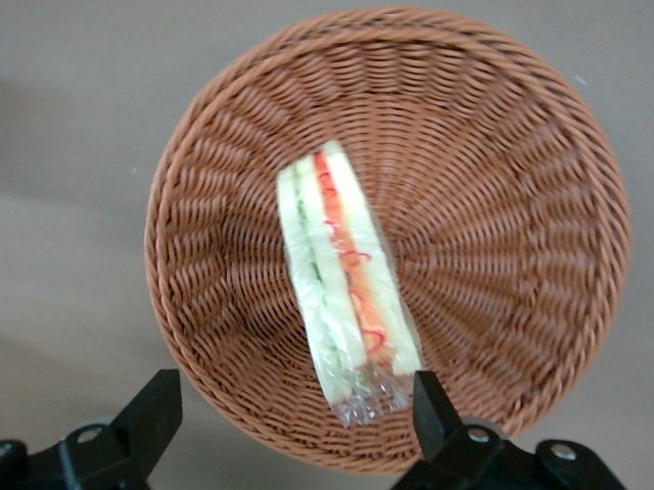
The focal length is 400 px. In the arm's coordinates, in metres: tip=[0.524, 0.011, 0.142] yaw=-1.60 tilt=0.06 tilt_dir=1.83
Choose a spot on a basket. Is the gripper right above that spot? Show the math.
Basket: at (491, 204)
Going straight down, the gripper lands at: (307, 347)
Offset right in the image ≈ 0.117 m
Offset up in the image ≈ 0.062 m
Image right, in the arm's axes = (cos(yaw), sin(yaw)) = (cos(-1.60), sin(-1.60)) = (-0.029, -1.000)
Image up, in the arm's axes = (-sin(yaw), cos(yaw)) = (1.000, -0.029)
Move = offset right · image right + offset up · image up = 0.117 · (-0.029, -1.000) + 0.062 · (1.000, -0.029) = (0.059, -0.119) m
Target = tip + move = (0.524, 0.011) + (0.059, -0.119) = (0.583, -0.108) m
Distance to move = √(0.059² + (-0.119)²) = 0.133 m
Lined up (within 0.02 m)? 0.133 ≥ 0.02, so no
